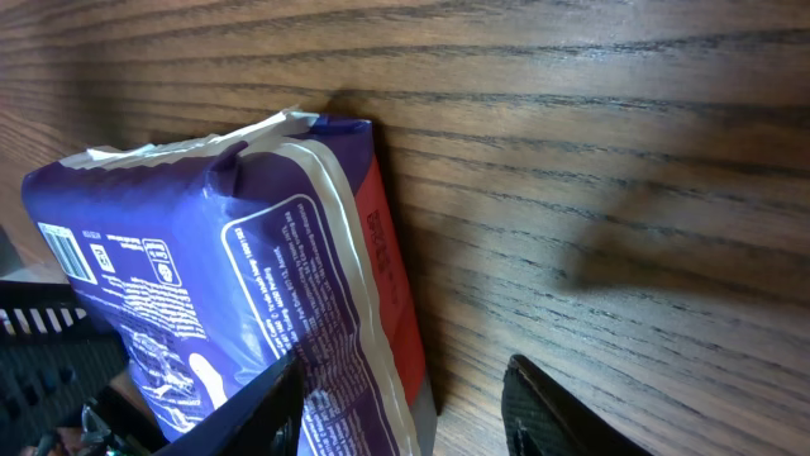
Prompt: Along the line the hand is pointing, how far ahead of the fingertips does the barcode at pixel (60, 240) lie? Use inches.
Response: Still 1.7 in.

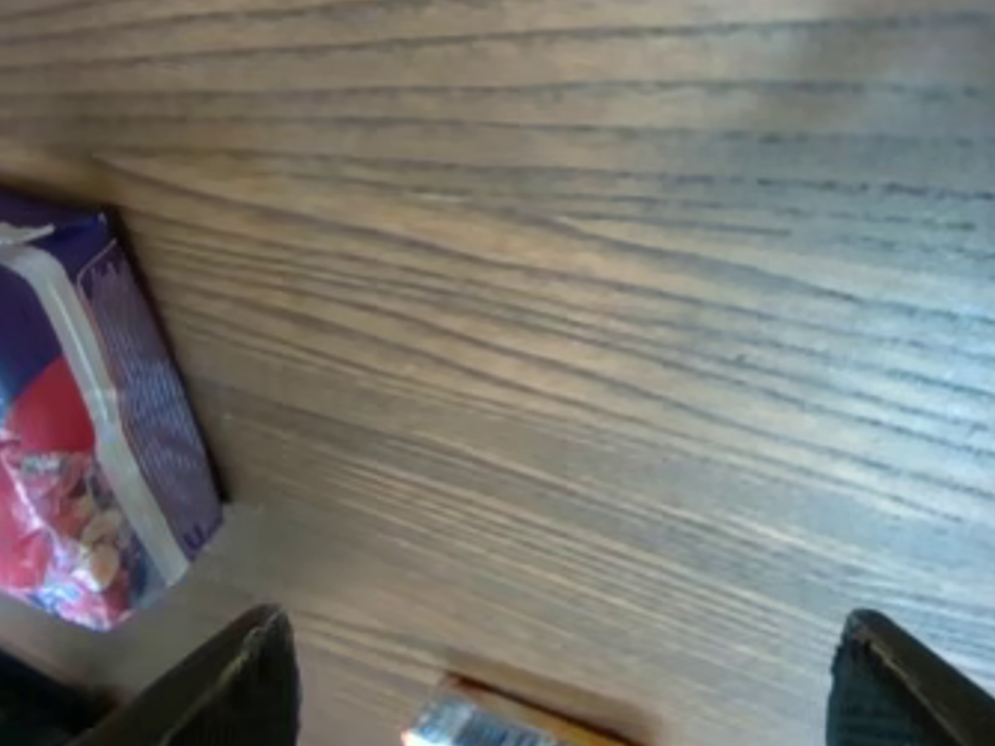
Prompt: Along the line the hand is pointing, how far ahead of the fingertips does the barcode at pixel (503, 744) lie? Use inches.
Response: Still 5.2 in.

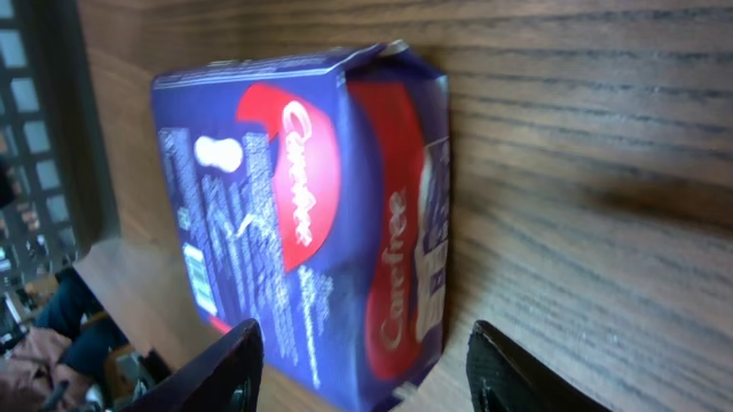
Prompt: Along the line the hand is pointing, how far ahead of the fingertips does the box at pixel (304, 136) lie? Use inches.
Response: Still 1.2 in.

